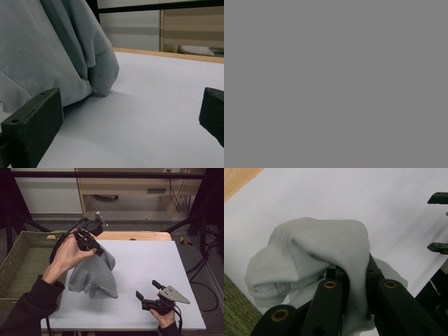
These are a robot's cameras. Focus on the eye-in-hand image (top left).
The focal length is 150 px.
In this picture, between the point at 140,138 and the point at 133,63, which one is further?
the point at 133,63

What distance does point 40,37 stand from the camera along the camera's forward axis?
202mm

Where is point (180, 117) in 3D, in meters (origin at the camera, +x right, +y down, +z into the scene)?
(0.108, 0.054, 0.236)

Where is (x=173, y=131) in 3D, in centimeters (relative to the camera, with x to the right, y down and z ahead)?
(8.8, 6.9, 21.5)

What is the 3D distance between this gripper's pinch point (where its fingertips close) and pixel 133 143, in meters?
0.124

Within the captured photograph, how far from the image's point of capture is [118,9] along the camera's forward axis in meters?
1.279

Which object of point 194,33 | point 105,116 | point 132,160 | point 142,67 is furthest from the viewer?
point 194,33

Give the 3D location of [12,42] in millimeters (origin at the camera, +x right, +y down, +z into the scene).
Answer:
(-120, -50, 186)

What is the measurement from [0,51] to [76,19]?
10.9 centimetres

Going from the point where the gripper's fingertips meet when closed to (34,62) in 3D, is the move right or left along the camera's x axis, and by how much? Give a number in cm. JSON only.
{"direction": "left", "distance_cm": 11.4}

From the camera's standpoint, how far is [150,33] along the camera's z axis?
4.992 feet

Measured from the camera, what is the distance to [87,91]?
29.2 cm

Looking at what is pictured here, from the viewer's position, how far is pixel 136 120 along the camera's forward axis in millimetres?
246

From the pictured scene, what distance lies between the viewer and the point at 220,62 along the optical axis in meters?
0.410

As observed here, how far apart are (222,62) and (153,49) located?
3.999 feet

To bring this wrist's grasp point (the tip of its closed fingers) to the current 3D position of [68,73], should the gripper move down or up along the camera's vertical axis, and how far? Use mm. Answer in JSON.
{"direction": "up", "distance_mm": 22}

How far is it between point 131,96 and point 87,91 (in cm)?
8.6

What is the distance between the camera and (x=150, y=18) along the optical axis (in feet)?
4.774

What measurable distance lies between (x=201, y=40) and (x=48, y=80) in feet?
4.827

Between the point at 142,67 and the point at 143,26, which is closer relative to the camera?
the point at 142,67

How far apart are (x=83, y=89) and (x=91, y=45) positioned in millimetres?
78

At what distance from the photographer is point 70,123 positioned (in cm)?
26.2

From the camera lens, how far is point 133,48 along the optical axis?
1696mm

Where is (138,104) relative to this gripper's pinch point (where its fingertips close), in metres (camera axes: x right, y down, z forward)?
(0.036, 0.032, 0.168)

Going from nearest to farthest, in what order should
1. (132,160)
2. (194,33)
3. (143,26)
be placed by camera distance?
(132,160) < (194,33) < (143,26)

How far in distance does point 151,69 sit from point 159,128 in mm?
205

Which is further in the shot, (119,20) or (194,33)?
(119,20)
